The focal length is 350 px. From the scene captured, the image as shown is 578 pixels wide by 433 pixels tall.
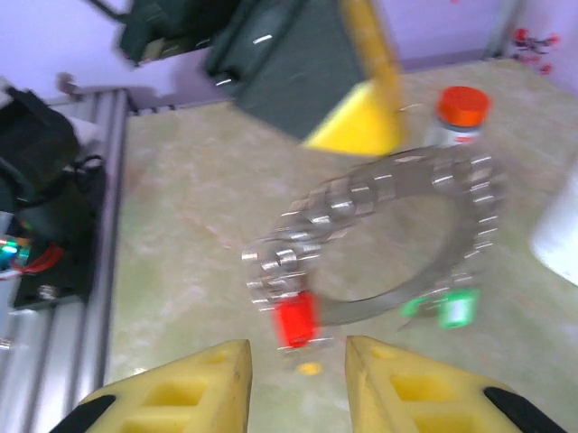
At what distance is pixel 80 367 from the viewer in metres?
0.298

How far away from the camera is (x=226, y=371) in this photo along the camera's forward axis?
0.237 ft

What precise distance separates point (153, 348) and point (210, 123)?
1.139 ft

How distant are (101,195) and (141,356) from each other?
0.222 metres

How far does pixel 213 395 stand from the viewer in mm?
64

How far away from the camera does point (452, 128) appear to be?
36.6cm

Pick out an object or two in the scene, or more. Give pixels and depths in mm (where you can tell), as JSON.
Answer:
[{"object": "orange-capped pill bottle", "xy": [461, 118], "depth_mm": 357}, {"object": "keyring", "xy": [388, 226]}, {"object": "green key", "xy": [452, 309]}, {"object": "red key", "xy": [297, 319], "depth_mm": 182}]

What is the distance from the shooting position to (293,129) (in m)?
0.136

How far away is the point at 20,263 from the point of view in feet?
1.164

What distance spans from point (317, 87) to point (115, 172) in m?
0.419

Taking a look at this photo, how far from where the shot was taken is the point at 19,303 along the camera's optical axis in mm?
326

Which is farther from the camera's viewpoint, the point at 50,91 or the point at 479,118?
the point at 50,91

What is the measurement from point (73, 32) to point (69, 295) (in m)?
0.428

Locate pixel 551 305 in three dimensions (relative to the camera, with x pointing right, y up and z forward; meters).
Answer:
(0.242, -0.082, 0.324)

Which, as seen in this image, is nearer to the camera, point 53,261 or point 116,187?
point 53,261

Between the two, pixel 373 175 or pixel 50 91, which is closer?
pixel 373 175

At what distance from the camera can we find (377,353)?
0.080 metres

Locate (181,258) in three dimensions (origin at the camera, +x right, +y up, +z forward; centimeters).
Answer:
(-11.5, -4.3, 36.9)
